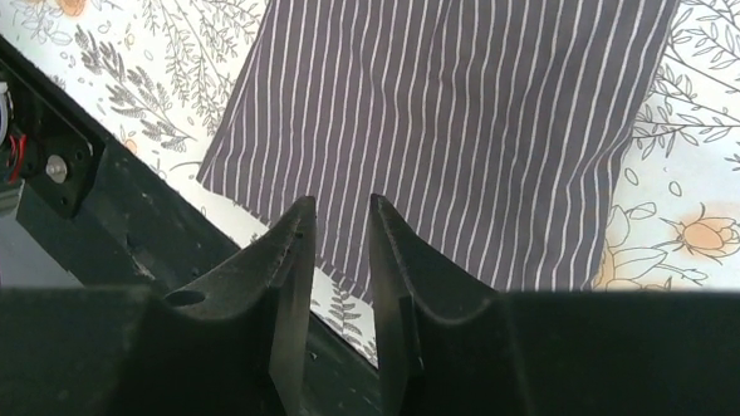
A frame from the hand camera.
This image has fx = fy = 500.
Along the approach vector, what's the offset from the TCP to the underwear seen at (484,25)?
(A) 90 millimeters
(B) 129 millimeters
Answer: (A) 90 millimeters
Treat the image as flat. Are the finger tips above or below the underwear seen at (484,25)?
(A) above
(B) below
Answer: (B) below
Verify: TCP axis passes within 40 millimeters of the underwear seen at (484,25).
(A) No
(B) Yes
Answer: (A) No
